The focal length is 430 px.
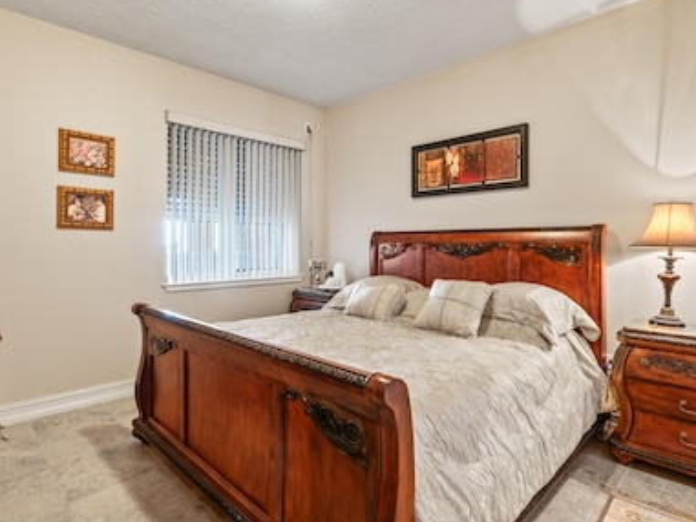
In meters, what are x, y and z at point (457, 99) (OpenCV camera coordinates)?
(0.93, -1.38, 3.64)

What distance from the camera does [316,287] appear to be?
14.5 feet

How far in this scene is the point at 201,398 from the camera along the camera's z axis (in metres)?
2.19

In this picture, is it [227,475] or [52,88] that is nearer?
[227,475]

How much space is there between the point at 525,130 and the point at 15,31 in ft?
12.0

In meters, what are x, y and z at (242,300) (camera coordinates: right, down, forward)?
(-1.03, 0.37, 4.25)

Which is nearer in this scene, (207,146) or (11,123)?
(11,123)

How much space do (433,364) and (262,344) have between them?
79cm

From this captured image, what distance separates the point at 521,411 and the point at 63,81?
3683 mm

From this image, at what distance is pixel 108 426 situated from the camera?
2979mm

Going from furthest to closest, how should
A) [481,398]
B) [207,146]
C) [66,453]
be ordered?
[207,146] → [66,453] → [481,398]

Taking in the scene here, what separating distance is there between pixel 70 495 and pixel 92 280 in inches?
65.6

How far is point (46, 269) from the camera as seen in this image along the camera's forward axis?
315 cm

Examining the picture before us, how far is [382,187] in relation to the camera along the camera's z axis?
426 cm

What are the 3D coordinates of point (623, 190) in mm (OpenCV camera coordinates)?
(1790, -461, 2787)

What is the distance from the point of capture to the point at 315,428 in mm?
1528

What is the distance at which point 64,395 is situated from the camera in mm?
3224

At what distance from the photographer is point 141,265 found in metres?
3.60

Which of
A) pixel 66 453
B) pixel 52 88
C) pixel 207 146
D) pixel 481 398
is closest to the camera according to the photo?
pixel 481 398

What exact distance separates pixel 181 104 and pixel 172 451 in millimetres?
2792

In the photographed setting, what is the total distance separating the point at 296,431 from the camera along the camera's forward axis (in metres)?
1.61

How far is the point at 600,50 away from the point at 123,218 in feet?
12.2

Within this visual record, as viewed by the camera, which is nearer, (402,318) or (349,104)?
(402,318)
